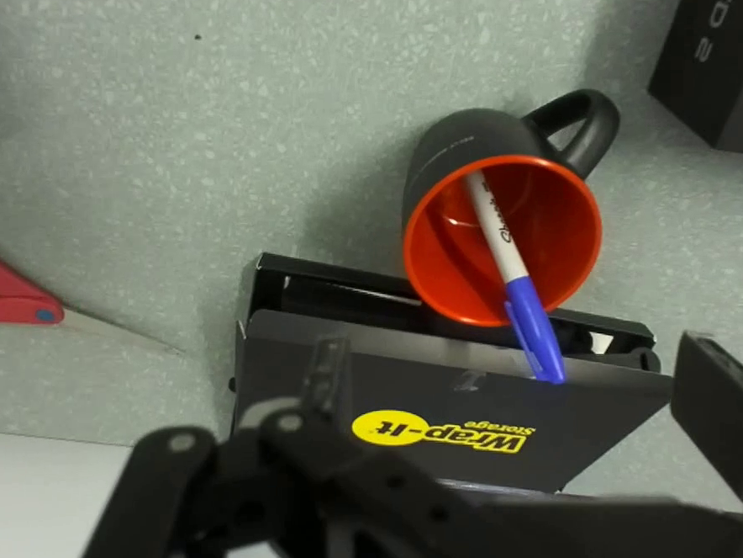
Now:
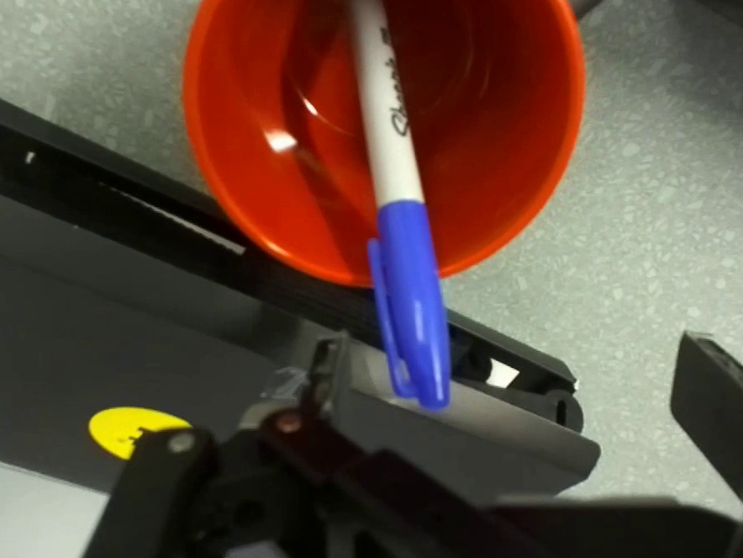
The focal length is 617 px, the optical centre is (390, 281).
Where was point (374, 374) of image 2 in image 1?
[519, 365]
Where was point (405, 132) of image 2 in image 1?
[510, 240]
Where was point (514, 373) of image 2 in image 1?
[610, 338]
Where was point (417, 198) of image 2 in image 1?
[525, 274]
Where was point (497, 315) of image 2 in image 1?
[588, 304]
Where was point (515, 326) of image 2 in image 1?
[603, 308]
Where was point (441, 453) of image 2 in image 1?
[570, 402]
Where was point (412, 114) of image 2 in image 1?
[506, 208]
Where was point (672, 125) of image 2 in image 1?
[676, 164]
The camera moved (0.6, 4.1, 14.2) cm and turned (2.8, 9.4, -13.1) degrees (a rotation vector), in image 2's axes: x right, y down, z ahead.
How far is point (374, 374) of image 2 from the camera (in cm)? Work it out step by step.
In image 1: (519, 365)
Lens distortion: small
With the camera's turn undone = (519, 365) rotated by (-2.8, -9.4, 13.1) degrees = (392, 409)
Disparity in y = 409 - 374 = 35 px
Pixels from centre = 409 - 281 = 128 px
Depth = (focal length * move down - pixels from centre * move ahead) / disparity = (617 * 4.1 - 128 * 14.2) / 35 = (2529.7 - 1817.6) / 35 = 712.1 / 35 = 20.3 cm
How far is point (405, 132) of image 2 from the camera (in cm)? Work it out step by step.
In image 1: (510, 240)
Lens distortion: small
With the camera's turn undone = (510, 240) rotated by (-2.8, -9.4, 13.1) degrees = (411, 287)
Disparity in y = 287 - 132 = 155 px
Pixels from centre = 287 - 281 = 6 px
Depth = (focal length * move down - pixels from centre * move ahead) / disparity = (617 * 4.1 - 6 * 14.2) / 155 = (2529.7 - 85.2) / 155 = 2444.5 / 155 = 15.8 cm
